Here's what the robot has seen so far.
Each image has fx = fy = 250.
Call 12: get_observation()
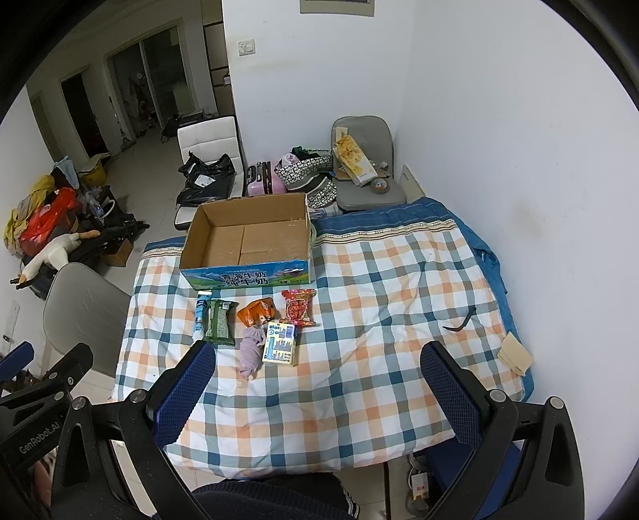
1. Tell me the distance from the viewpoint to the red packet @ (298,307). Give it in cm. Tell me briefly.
I'd say 58.1 centimetres.
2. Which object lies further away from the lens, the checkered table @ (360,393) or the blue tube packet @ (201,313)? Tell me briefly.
The more distant is the blue tube packet.
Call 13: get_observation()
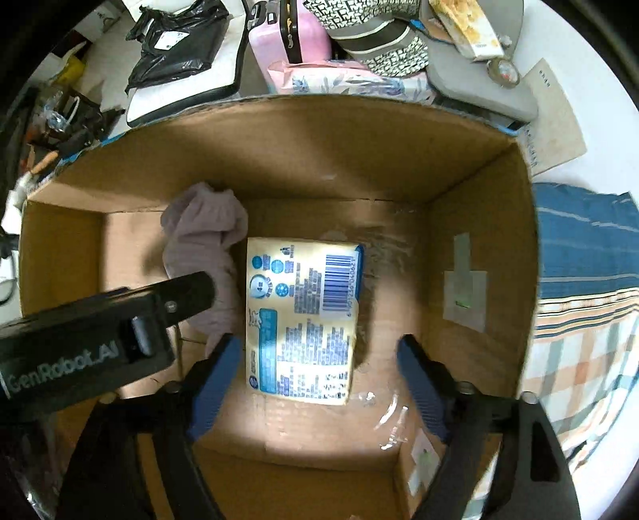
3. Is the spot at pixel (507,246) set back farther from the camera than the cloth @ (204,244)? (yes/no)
No.
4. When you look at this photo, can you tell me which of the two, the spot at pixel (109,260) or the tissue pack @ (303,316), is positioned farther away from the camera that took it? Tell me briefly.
The spot at pixel (109,260) is farther.
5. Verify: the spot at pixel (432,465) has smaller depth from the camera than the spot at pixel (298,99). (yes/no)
No.
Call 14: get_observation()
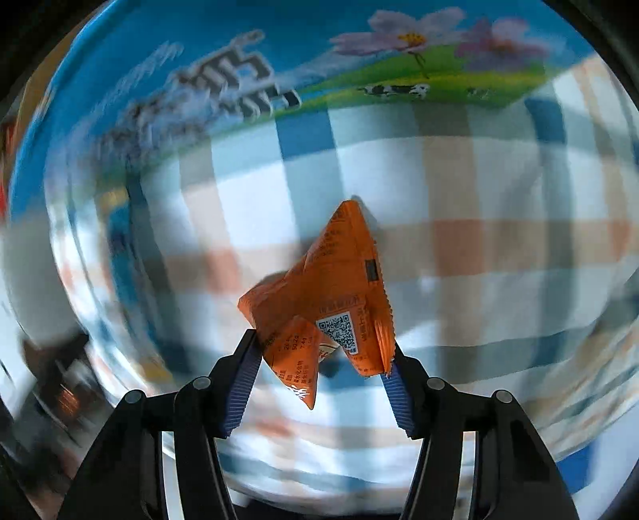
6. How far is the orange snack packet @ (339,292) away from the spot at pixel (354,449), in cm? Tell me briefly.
approx 16.3 centimetres
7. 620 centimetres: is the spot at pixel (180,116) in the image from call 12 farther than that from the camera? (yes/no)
No.
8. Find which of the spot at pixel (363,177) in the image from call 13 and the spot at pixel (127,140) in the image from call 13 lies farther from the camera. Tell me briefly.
The spot at pixel (363,177) in the image from call 13 lies farther out.
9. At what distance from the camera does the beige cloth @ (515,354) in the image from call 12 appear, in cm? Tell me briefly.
Estimated at 48.6 centimetres.
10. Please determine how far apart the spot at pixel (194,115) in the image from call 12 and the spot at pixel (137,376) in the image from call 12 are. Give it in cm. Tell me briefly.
Somewhere around 396.5 centimetres.
